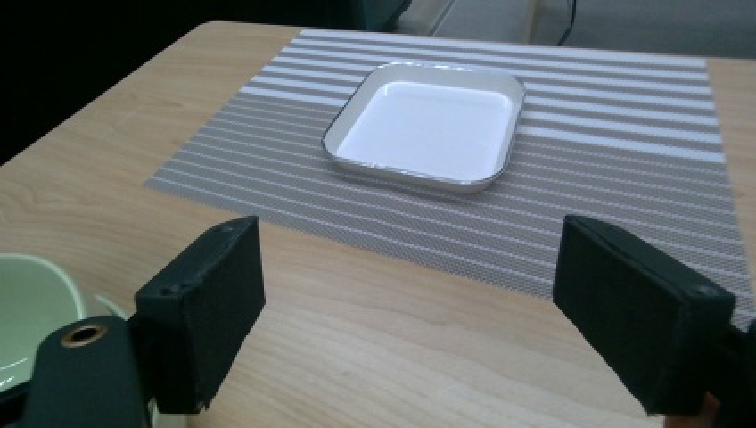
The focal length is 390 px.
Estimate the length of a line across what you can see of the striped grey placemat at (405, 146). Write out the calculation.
Physical span ≈ 44.2 cm
Edge pixels: (213, 119), (730, 194)
Span in the image = sqrt((730 - 213)^2 + (194 - 119)^2) = 522 px
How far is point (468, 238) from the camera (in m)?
0.27
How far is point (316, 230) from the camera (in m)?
0.29
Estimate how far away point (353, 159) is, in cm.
30.5
